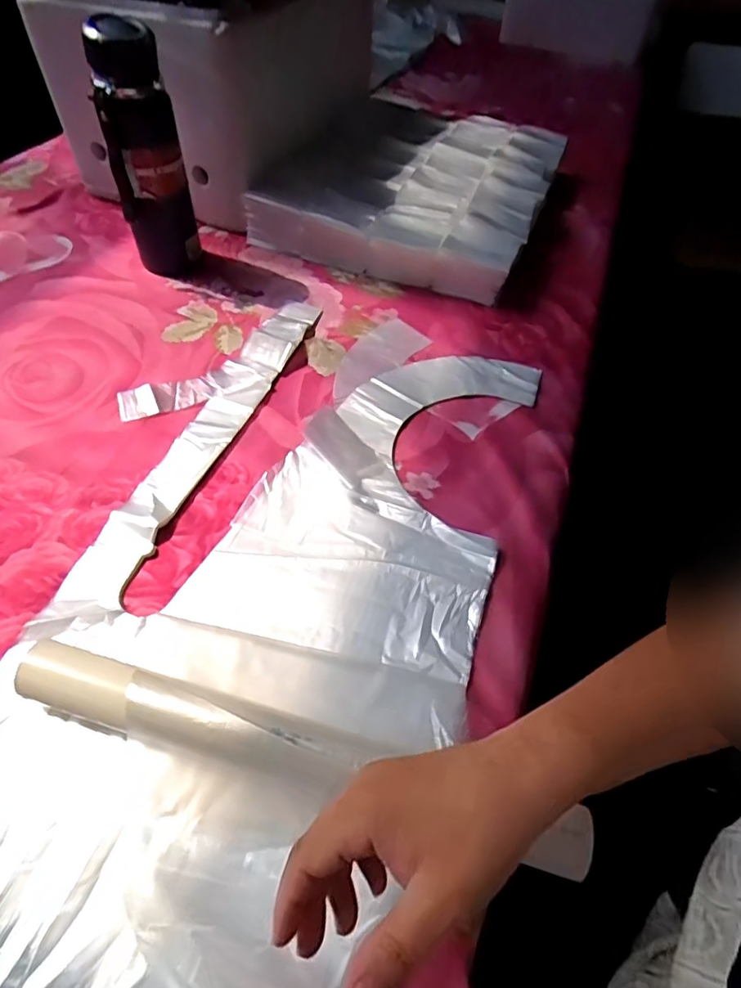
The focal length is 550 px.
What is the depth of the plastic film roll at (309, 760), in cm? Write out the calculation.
Edges: (20, 666), (590, 847)
Real size ~ 36.9 cm
Size in the image = sqrt((590 - 20)**2 + (847 - 666)**2) = 598 px
Distance from the camera = focal length * real size / size in the image = 550 * 36.9 / 598 = 33.9 cm
